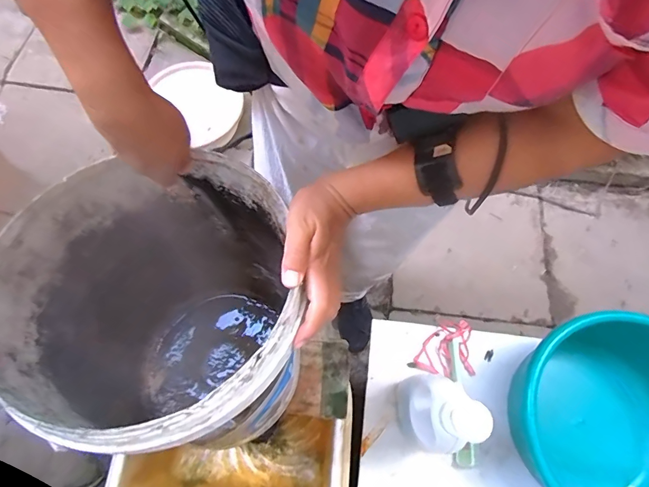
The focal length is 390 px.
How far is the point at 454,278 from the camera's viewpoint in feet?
4.051

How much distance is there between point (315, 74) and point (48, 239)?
0.349 m

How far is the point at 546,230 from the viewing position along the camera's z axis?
4.200 feet

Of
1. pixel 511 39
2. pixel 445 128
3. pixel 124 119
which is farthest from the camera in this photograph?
pixel 445 128

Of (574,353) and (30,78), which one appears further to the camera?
(30,78)

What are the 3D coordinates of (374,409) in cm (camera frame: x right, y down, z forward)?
(9.4, 31.2, 73.5)

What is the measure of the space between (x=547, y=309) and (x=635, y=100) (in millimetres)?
1103

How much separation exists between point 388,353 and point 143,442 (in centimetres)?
53.3

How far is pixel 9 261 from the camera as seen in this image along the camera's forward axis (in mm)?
388

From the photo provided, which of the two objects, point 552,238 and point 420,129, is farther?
point 552,238

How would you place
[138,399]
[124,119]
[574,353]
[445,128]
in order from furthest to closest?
1. [574,353]
2. [138,399]
3. [445,128]
4. [124,119]

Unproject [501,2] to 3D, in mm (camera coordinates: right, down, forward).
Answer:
(82, -111, 180)

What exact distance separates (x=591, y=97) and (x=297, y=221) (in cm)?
23.9

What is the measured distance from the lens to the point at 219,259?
2.347ft

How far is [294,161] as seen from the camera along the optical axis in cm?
54.2

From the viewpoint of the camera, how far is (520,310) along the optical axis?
1.181m

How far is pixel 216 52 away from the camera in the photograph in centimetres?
45.1

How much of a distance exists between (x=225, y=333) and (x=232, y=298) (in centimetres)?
6.2

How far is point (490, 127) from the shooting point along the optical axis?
0.314m

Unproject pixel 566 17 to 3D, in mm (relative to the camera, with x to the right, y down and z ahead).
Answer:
(110, -103, 177)

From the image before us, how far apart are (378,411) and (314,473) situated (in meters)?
0.245

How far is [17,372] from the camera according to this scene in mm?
356

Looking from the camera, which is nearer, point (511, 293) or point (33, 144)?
point (511, 293)
